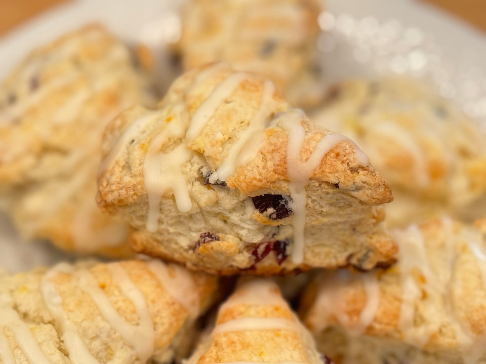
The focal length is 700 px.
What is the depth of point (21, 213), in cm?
24.5
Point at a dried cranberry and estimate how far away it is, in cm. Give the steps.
Location: (272, 205)
Edges: (252, 200), (291, 211)
Span in pixels = sqrt((291 - 252)^2 + (211 - 200)^2) = 41 px
Physical span ≈ 1.1 cm
Depth = focal length * physical span / span in pixels = 700 * 1.1 / 41 = 18.8 cm
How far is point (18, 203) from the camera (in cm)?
24.8
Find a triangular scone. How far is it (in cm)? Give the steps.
Location: (241, 180)
Edges: (105, 143), (389, 236)
Span in pixels = sqrt((389 - 105)^2 + (236 - 143)^2) = 299 px
Physical span ≈ 8.0 cm
Depth = focal length * physical span / span in pixels = 700 * 8.0 / 299 = 18.7 cm
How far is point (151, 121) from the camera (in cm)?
19.6
